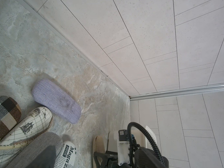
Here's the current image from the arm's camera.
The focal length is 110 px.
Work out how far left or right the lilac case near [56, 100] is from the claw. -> left by 4.2 inches
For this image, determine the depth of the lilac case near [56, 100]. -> 11.0 inches
